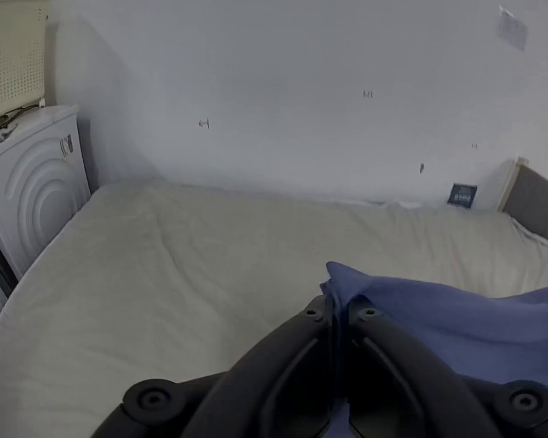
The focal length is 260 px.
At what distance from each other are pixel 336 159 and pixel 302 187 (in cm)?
19.6

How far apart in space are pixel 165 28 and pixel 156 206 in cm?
69.3

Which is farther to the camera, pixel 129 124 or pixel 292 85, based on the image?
pixel 129 124

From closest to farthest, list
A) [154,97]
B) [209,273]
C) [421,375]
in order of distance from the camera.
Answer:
[421,375], [209,273], [154,97]

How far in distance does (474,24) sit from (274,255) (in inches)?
48.67

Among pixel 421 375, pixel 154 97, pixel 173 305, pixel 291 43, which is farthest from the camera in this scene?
pixel 154 97

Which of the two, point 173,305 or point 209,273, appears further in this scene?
point 209,273

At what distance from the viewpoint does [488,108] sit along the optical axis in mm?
822

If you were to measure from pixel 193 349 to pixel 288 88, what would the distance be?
2.945 ft

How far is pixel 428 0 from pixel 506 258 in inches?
43.59

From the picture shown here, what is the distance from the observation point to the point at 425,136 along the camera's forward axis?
94.7cm

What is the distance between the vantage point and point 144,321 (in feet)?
1.778

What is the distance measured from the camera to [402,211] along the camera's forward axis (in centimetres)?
101.9

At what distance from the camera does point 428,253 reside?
781 mm

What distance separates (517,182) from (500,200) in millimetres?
157

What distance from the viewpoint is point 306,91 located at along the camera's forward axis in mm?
901

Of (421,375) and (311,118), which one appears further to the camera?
(311,118)

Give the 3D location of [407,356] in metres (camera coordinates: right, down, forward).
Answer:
(0.035, 0.041, 0.061)

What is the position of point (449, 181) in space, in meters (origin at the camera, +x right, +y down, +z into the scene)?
(0.865, -0.171, 1.056)

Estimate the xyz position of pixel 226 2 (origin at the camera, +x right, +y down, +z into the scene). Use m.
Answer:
(-0.233, -0.779, 0.728)

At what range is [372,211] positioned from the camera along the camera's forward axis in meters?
1.004

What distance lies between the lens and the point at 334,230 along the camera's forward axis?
0.886 metres

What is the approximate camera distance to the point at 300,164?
1070mm
